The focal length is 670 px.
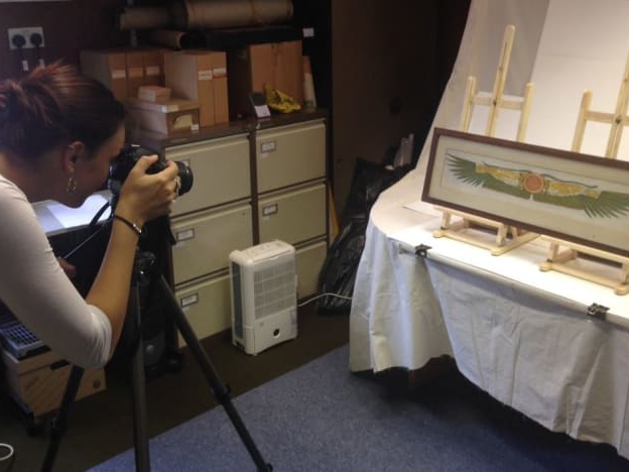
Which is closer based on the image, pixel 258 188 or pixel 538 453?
pixel 538 453

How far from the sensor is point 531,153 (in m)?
1.94

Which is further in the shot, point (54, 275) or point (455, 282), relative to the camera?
point (455, 282)

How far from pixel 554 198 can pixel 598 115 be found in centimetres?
27

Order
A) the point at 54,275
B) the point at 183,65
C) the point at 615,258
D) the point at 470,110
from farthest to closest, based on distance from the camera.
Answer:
the point at 183,65 → the point at 470,110 → the point at 615,258 → the point at 54,275

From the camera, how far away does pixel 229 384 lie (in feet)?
8.68

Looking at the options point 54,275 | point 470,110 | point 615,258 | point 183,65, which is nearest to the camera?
point 54,275

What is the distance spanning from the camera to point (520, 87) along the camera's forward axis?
8.89ft

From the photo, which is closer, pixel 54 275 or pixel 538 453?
pixel 54 275

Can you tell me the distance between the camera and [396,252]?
2.22m

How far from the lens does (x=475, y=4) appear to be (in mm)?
2735

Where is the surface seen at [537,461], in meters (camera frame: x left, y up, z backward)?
(-0.74, -0.74, -2.19)

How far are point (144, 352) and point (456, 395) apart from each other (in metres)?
1.21

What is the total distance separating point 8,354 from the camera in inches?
94.0

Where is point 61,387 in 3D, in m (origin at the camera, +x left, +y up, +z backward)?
(0.92, -0.55, -2.47)

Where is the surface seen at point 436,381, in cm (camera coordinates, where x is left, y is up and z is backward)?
(-48, -57, -262)

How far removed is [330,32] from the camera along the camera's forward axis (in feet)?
10.2

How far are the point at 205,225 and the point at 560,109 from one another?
58.1 inches

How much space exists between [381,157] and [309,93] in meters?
0.56

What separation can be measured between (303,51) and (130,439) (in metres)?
1.95

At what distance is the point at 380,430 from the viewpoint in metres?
2.35

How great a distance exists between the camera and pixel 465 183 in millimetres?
2121

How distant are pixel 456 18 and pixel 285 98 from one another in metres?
1.09
